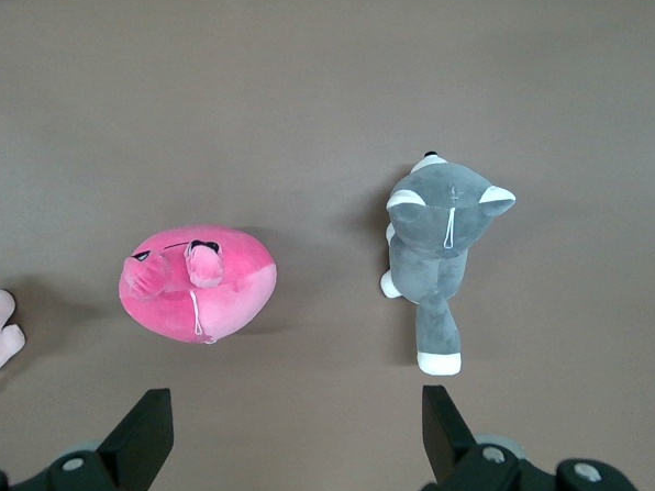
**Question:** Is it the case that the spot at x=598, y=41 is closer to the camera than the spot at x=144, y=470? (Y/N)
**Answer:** N.

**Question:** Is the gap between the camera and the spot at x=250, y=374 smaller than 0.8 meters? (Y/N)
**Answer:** Y.

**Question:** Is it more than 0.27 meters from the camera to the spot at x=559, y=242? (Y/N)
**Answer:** Y.

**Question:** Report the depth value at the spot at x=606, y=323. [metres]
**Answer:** 0.632 meters.

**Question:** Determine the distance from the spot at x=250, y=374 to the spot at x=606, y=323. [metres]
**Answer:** 0.534 meters.

